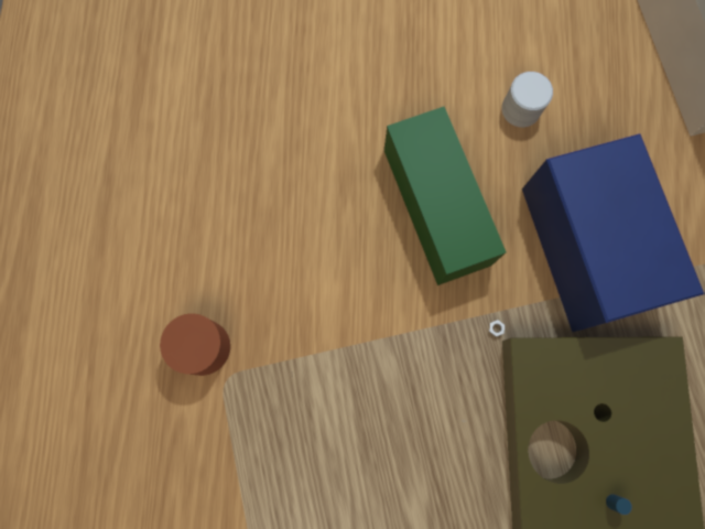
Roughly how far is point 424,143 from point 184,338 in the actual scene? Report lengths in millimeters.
approx. 198 millimeters
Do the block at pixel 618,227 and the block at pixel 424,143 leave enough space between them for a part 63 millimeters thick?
no
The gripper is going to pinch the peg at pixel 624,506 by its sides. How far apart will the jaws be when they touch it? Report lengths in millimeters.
approx. 9 millimeters
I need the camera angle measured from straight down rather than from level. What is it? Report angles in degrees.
approx. 12 degrees
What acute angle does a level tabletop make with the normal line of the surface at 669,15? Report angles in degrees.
approx. 0 degrees
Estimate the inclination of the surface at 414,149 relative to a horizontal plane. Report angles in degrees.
approx. 0 degrees
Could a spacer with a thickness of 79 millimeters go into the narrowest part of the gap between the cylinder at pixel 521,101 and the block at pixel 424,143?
no
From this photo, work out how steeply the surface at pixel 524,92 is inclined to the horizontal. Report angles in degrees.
approx. 0 degrees
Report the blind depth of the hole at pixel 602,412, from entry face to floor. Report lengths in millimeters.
approx. 17 millimeters
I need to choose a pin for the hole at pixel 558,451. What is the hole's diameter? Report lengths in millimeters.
approx. 38 millimeters
